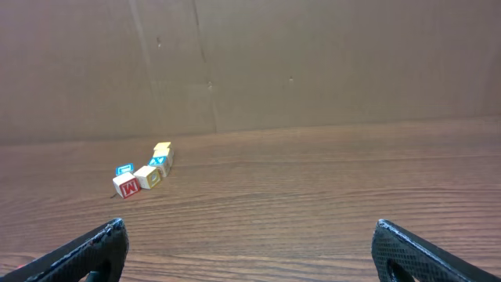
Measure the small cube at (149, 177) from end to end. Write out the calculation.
Physical span ≈ 4.0 cm
Opposite edges: (143, 167), (154, 186)
Span in pixels = √((154 - 143)² + (186 - 167)²) = 22 px
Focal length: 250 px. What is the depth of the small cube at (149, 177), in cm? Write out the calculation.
Distance from the camera = focal length · physical span / span in pixels = 250 · 4.0 / 22 = 45.5 cm
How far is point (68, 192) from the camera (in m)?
0.479
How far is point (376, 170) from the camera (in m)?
0.426
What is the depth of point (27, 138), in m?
0.750
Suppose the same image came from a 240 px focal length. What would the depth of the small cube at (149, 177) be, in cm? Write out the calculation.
Distance from the camera = focal length · physical span / span in pixels = 240 · 4.0 / 22 = 43.6 cm
